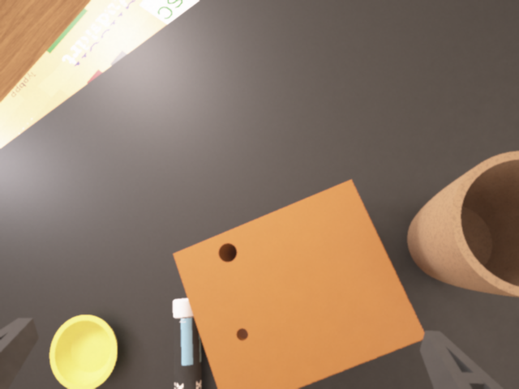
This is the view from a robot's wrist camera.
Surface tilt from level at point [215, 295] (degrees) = 0°
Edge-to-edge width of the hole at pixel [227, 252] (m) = 0.011 m
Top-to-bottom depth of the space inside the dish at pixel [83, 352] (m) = 0.010 m
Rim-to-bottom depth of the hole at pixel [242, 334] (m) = 0.007 m
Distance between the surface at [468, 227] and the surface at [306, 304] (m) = 0.127 m
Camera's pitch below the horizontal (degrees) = 76°
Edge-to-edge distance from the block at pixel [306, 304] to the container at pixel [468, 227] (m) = 0.021 m
